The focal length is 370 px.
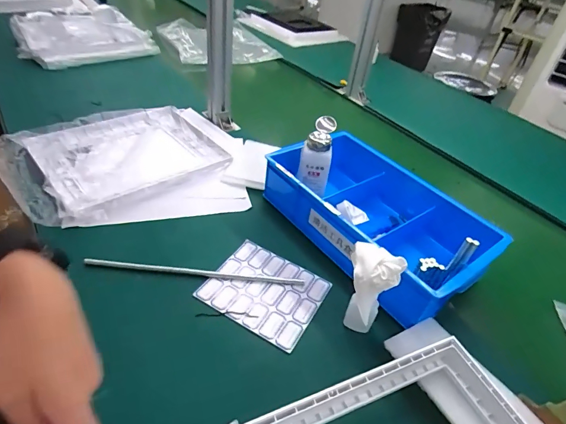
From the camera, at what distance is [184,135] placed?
77.5 cm

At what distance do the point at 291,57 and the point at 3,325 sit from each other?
1.376 meters

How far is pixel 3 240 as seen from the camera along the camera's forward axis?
275mm

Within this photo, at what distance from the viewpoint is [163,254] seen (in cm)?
56.3

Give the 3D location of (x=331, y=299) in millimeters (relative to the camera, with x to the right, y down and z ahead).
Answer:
(67, 122, 505)

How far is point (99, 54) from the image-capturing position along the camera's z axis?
1070 millimetres

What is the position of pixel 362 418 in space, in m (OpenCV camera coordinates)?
(0.086, 0.222, 0.392)

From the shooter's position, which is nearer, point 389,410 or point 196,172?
point 389,410

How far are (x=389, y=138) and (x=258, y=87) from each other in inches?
21.23

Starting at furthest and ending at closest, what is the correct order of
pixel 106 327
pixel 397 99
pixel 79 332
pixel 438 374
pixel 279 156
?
pixel 397 99 → pixel 279 156 → pixel 106 327 → pixel 438 374 → pixel 79 332

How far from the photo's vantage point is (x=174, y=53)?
1166 mm

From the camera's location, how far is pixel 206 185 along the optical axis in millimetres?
652

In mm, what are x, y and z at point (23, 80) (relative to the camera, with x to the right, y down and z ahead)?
(-712, -361, 1007)

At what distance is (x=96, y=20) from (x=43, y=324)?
1197mm

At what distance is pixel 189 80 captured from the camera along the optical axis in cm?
111.8

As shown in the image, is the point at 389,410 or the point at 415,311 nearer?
the point at 389,410

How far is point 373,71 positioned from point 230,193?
106.6 cm

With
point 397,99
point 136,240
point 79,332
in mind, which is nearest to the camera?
point 79,332

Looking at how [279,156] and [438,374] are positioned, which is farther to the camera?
[279,156]

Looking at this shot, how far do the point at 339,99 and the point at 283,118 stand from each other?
39.5 centimetres

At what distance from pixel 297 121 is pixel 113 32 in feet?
2.226

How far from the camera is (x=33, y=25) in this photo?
44.35 inches

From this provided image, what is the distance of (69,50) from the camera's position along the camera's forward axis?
1065 millimetres
